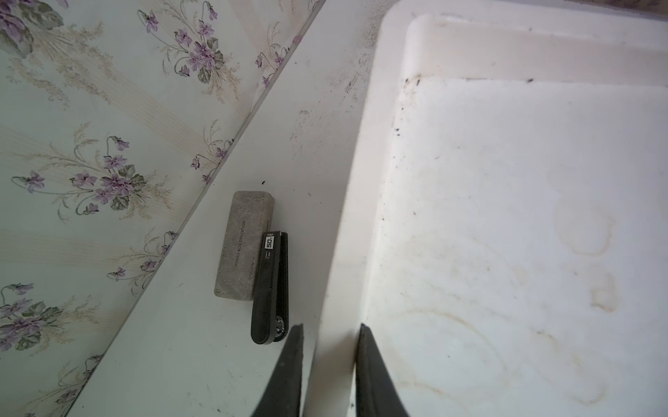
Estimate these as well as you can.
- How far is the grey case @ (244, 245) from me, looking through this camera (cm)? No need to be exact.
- 37 cm
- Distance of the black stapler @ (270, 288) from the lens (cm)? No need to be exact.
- 33 cm
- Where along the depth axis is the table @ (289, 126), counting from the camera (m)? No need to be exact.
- 0.45 m
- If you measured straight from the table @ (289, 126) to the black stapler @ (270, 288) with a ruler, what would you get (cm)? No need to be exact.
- 28 cm
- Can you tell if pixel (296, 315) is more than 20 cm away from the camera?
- yes
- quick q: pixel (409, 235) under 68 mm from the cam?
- no
